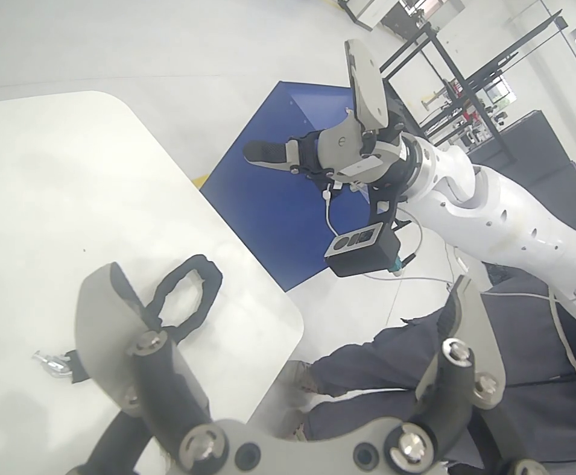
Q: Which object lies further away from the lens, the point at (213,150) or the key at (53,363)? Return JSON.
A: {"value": "point at (213,150)"}
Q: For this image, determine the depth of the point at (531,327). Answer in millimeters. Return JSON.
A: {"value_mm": 440}
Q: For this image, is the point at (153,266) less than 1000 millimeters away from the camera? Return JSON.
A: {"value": true}
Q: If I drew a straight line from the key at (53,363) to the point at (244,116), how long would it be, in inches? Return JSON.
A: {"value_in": 76.8}
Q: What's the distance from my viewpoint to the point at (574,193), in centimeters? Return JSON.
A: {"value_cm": 315.5}
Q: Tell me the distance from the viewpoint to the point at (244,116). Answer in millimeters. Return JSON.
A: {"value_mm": 2028}
